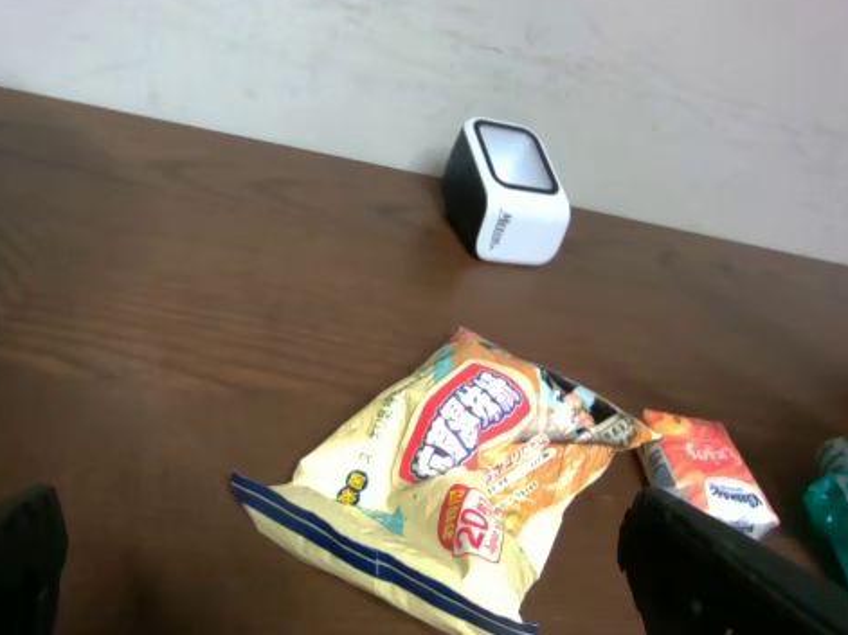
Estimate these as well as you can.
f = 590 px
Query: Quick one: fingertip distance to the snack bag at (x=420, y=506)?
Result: 17 centimeters
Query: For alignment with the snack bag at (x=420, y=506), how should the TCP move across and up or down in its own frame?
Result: 4 centimeters to the right, 11 centimeters down
